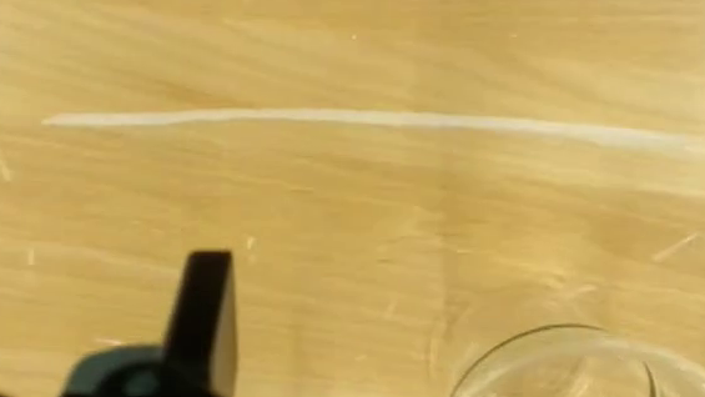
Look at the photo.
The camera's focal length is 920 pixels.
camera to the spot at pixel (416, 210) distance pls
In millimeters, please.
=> 326 millimeters
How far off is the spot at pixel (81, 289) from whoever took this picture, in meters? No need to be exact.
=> 0.34 meters
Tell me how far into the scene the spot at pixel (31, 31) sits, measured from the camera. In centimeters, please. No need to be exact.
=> 32 centimeters
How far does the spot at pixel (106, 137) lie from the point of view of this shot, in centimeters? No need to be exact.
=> 33 centimeters
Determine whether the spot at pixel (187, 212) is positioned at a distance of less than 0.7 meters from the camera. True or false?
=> True
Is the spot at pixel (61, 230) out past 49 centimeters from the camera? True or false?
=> False
